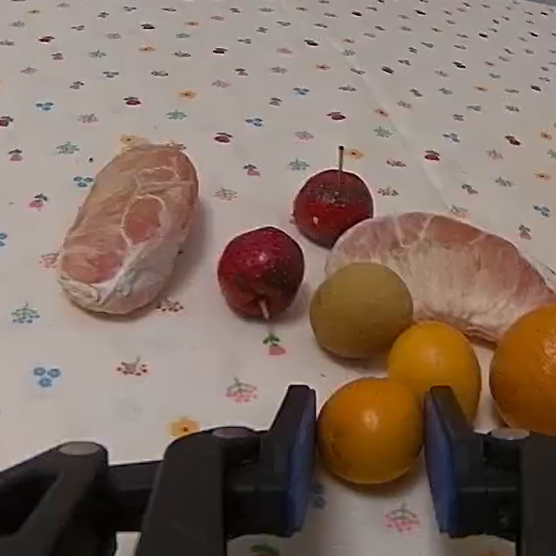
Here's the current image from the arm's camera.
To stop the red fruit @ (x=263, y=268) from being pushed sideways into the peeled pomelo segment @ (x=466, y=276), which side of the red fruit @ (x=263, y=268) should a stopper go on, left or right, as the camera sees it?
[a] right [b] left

[a]

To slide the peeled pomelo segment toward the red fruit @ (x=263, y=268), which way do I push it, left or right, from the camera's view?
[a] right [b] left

[b]

